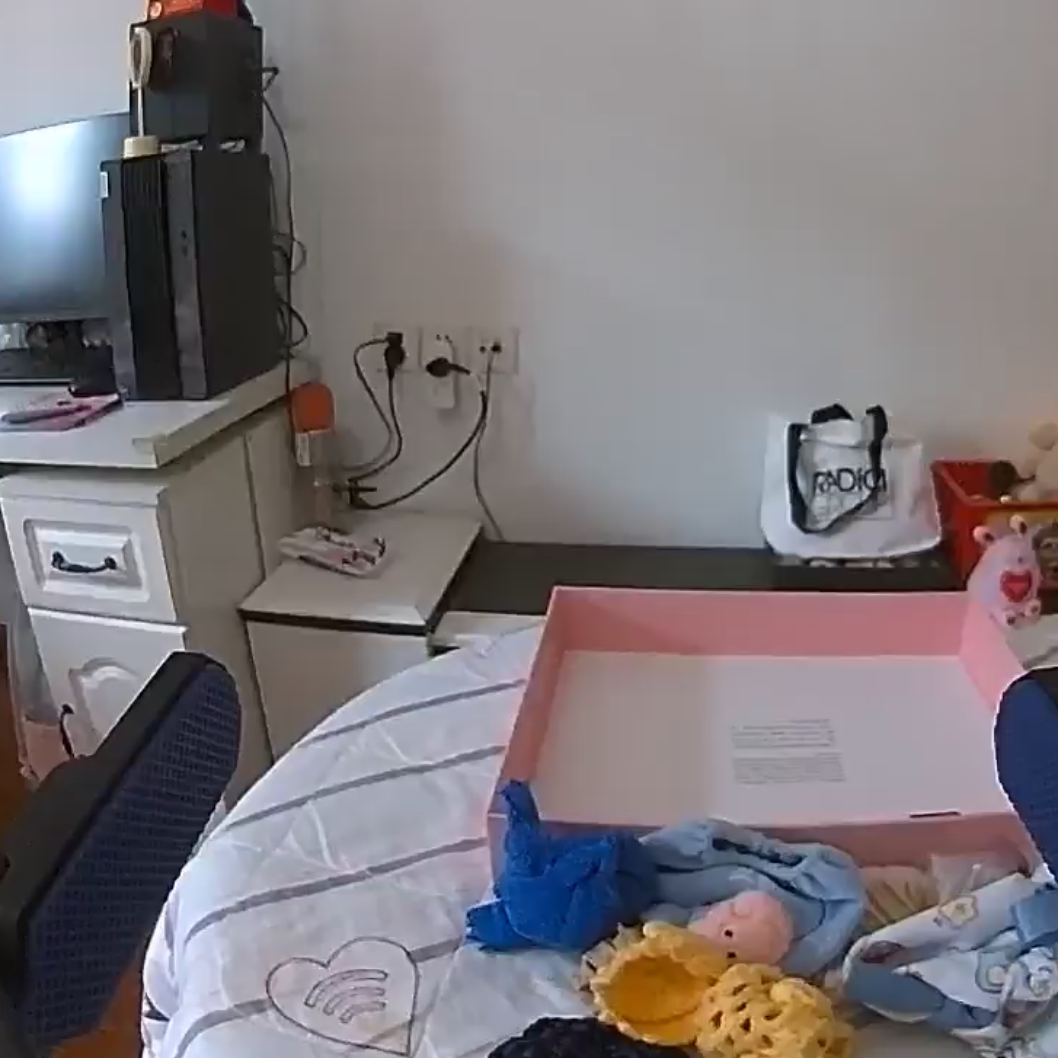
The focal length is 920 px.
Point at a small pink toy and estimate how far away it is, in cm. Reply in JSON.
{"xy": [742, 924], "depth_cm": 32.6}
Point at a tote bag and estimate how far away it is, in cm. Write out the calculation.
Pixel: (847, 492)
Edges: (764, 481), (930, 481)
Size in the image = 930 − 764 = 166 px
Real size ≈ 30.9 cm
Depth = focal length × real size ÷ size in the image = 920 × 30.9 ÷ 166 = 171.3 cm
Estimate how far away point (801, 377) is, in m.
1.76
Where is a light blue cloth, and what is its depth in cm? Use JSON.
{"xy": [969, 945], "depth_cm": 30.5}
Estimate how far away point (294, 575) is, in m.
1.50
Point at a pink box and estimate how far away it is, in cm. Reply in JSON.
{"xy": [783, 715], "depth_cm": 53.8}
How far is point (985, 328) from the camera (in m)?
1.72
